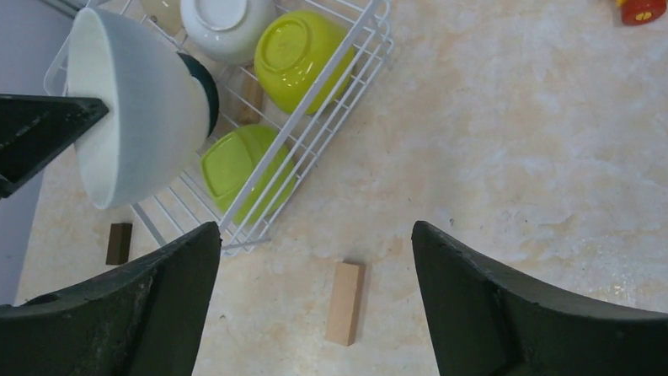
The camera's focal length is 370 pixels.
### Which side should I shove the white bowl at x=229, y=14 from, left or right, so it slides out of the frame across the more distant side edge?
left

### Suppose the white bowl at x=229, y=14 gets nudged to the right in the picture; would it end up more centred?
yes

